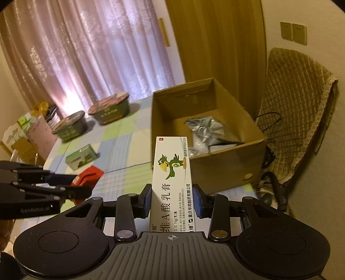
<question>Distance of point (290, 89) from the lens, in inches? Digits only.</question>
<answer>21.5</answer>
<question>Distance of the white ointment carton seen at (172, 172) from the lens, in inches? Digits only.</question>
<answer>5.9</answer>
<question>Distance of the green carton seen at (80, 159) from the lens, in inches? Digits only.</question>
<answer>20.3</answer>
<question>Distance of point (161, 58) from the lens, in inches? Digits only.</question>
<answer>55.5</answer>
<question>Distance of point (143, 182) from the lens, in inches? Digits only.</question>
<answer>16.6</answer>
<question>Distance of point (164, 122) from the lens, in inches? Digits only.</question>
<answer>23.3</answer>
